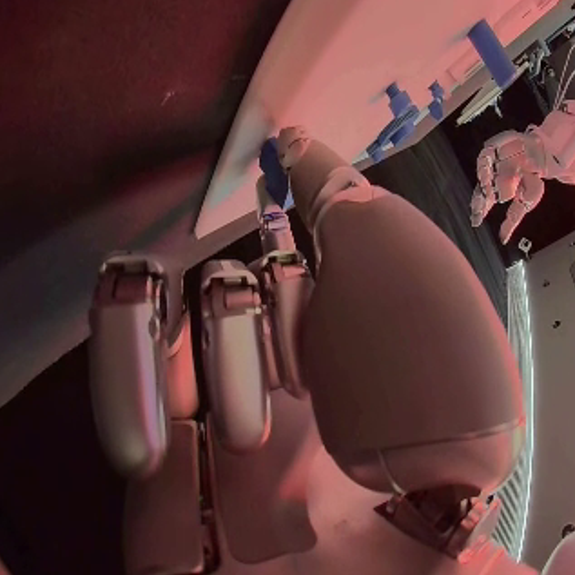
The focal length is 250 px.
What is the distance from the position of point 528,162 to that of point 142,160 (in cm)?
45.5

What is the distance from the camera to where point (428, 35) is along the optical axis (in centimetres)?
8.1

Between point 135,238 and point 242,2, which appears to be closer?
point 242,2

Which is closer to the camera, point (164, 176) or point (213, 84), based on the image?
point (213, 84)

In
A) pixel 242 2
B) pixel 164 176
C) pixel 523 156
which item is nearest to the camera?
pixel 242 2

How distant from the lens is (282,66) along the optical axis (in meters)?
0.07

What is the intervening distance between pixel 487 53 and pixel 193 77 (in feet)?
0.54

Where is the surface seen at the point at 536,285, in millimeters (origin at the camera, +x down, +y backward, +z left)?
(102, -1646, -2471)

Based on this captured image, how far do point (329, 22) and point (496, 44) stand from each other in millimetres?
124

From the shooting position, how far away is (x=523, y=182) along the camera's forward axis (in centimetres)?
23.7

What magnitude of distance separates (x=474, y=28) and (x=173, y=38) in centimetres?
16.7

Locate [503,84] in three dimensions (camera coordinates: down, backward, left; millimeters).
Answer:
(-95, -86, -127)

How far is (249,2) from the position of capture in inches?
2.01

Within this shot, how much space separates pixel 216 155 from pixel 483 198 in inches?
13.65

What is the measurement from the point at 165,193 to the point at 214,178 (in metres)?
0.03

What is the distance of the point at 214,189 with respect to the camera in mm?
148

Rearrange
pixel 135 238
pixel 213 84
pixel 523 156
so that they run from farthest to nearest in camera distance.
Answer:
pixel 523 156, pixel 135 238, pixel 213 84

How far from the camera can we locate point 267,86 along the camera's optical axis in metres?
0.08

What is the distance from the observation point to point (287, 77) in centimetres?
7.6

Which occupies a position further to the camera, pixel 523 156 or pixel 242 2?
pixel 523 156

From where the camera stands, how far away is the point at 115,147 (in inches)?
2.73

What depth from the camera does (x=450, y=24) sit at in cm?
7.7

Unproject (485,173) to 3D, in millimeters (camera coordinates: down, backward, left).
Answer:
(-124, -256, -280)
